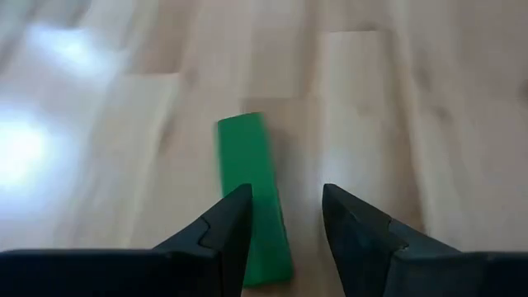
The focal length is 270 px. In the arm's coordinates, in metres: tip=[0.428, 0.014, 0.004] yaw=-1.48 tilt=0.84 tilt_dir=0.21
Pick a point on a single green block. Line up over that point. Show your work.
Single green block: at (248, 176)
Spot straight below the gripper: (292, 206)
Gap right in the image ≈ -0.018 m
Gap up in the image ≈ 0.011 m
Image right, in the arm's axes = (cos(yaw), sin(yaw)) = (cos(-1.48), sin(-1.48)) = (0.091, -0.996)
Image up, in the arm's axes = (-sin(yaw), cos(yaw)) = (0.996, 0.091)
Move = gap right × image right + gap up × image up = -0.018 × (0.091, -0.996) + 0.011 × (0.996, 0.091) = (0.009, 0.019) m
Target = tip + move = (0.428, 0.014) + (0.009, 0.019) = (0.437, 0.033) m
Length of the move = √(0.009² + 0.019²) = 0.021 m
Lined up already (within 0.02 m)? 0.021 ≥ 0.02, so no
